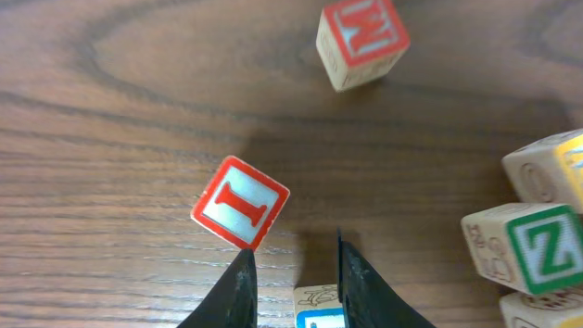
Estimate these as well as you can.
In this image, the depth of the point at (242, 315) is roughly 71 mm.
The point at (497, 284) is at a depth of 146 mm.
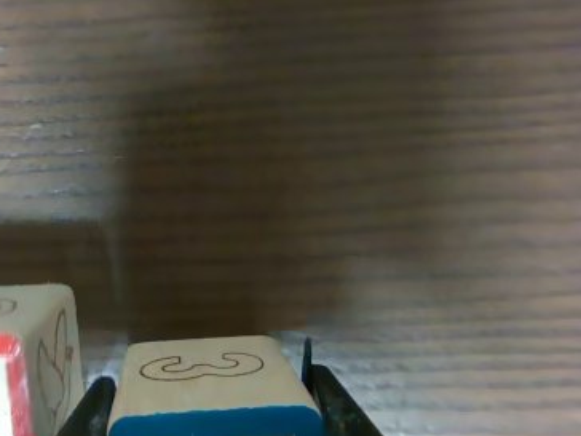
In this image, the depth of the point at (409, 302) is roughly 116 mm.
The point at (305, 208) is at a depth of 110 mm.
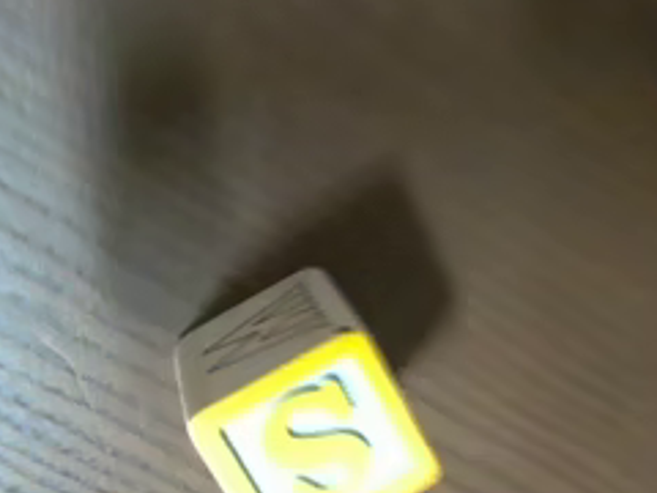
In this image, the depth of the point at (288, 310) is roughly 145 mm.
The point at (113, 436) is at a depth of 157 mm.
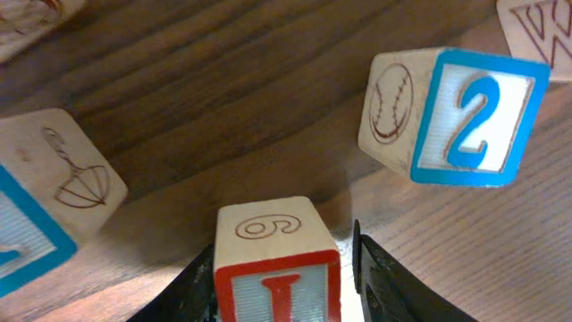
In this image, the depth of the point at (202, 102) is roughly 83 mm.
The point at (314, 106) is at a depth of 88 mm.
